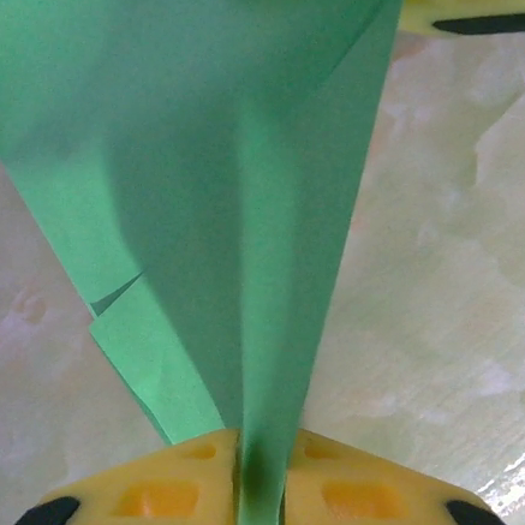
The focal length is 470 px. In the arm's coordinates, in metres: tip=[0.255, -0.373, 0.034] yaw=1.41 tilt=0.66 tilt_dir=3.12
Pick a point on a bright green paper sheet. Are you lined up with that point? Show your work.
Bright green paper sheet: at (178, 131)
Where the gripper would land if it went straight down: (268, 409)
Gap right in the image ~ -0.025 m
Gap up in the image ~ 0.070 m
Image right, in the arm's axes = (cos(yaw), sin(yaw)) = (cos(1.41), sin(1.41)) = (0.160, 0.987)
Image up, in the arm's axes = (-sin(yaw), cos(yaw)) = (-0.987, 0.160)
Move = gap right * image right + gap up * image up = -0.025 * (0.160, 0.987) + 0.070 * (-0.987, 0.160) = (-0.073, -0.013) m
New position = tip + move = (0.255, -0.373) + (-0.073, -0.013) = (0.182, -0.386) m
Length of the move = sqrt((-0.073)**2 + (-0.013)**2) = 0.074 m
Lined up (within 0.02 m)? 0.074 >= 0.02, so no
